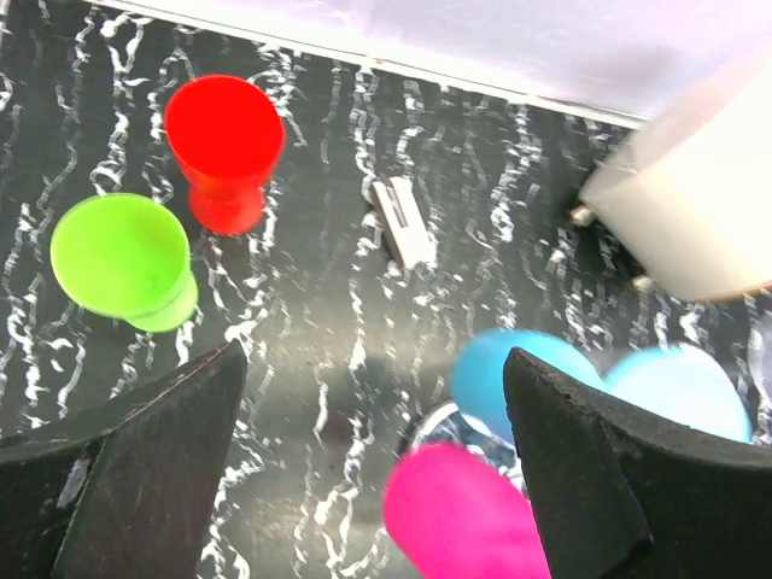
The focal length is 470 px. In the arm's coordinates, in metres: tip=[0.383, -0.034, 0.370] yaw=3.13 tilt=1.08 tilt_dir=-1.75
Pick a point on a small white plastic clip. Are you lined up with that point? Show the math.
Small white plastic clip: at (405, 234)
Going straight down, the gripper lands at: (270, 371)
Error right in the picture ≈ 0.137 m
Error up in the picture ≈ 0.151 m
Picture right, in the arm's axes = (cos(yaw), sin(yaw)) = (cos(3.13), sin(3.13)) = (-1.000, 0.012)
Picture up, in the arm's axes = (-sin(yaw), cos(yaw)) = (-0.012, -1.000)
Move = error right × picture right + error up × picture up = 0.137 × (-1.000, 0.012) + 0.151 × (-0.012, -1.000) = (-0.139, -0.149) m
Goal = tip + move = (0.383, -0.034) + (-0.139, -0.149) = (0.244, -0.183) m
Distance to move = √((-0.139)² + (-0.149)²) = 0.204 m
Lined up (within 0.02 m)? 0.204 ≥ 0.02, so no
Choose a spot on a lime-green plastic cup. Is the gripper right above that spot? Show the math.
Lime-green plastic cup: at (118, 246)
Going straight down, the gripper lands at: (270, 371)
Error right in the picture ≈ -0.122 m
Error up in the picture ≈ 0.083 m
Picture right, in the arm's axes = (cos(yaw), sin(yaw)) = (cos(3.13), sin(3.13)) = (-1.000, 0.012)
Picture up, in the arm's axes = (-sin(yaw), cos(yaw)) = (-0.012, -1.000)
Move = error right × picture right + error up × picture up = -0.122 × (-1.000, 0.012) + 0.083 × (-0.012, -1.000) = (0.121, -0.084) m
Goal = tip + move = (0.383, -0.034) + (0.121, -0.084) = (0.504, -0.118) m
Distance to move = √(0.121² + (-0.084)²) = 0.147 m
Lined up (within 0.02 m)? 0.147 ≥ 0.02, so no
